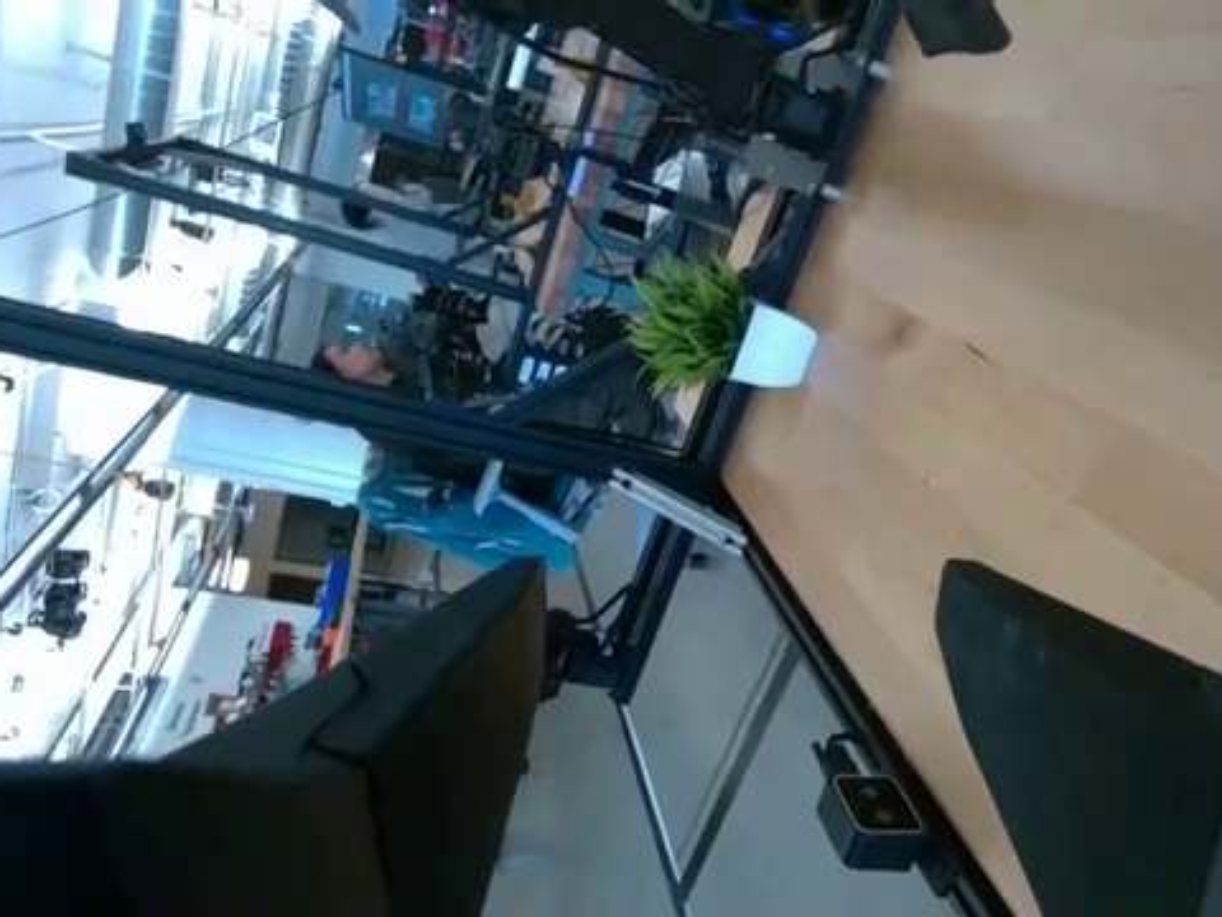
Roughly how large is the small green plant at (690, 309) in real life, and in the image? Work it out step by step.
Real size ~ 10.2 cm
Opposite edges: (687, 384), (692, 262)
Apparent size = sqrt((692 - 687)**2 + (384 - 262)**2) = 122 px
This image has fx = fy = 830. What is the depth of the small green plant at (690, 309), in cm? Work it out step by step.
Distance = focal length * real size / apparent size = 830 * 10.2 / 122 = 69.4 cm
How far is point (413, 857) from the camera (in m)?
0.067
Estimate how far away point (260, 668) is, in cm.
463.4
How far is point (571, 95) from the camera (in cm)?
215.4
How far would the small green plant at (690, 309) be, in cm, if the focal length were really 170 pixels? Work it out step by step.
Distance = focal length * real size / apparent size = 170 * 10.2 / 122 = 14.2 cm
